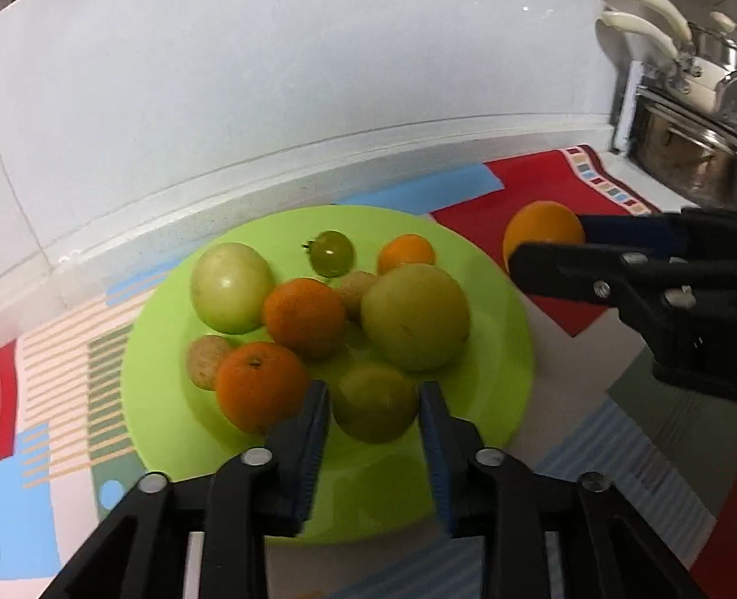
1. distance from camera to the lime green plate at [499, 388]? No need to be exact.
15 centimetres
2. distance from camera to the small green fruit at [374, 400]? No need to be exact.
11 centimetres
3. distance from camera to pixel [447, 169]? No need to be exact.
31 centimetres
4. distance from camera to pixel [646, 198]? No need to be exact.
33 centimetres
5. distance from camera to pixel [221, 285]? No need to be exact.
17 centimetres
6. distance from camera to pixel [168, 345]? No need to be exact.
17 centimetres
